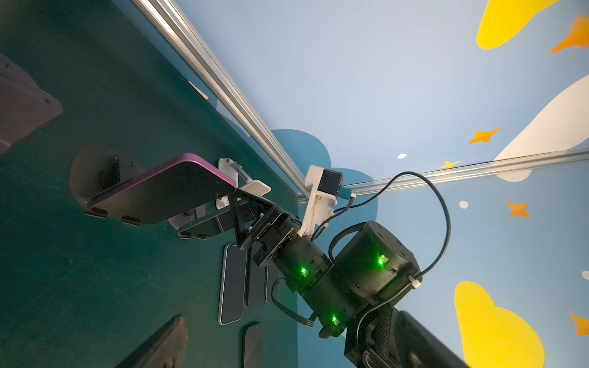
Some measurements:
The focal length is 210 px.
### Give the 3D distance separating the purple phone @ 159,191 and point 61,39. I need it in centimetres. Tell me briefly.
Around 20.9 centimeters.

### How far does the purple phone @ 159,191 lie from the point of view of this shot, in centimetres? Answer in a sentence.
Its depth is about 20.4 centimeters.

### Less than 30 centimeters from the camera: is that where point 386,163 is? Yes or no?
No

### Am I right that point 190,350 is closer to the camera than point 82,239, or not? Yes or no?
No

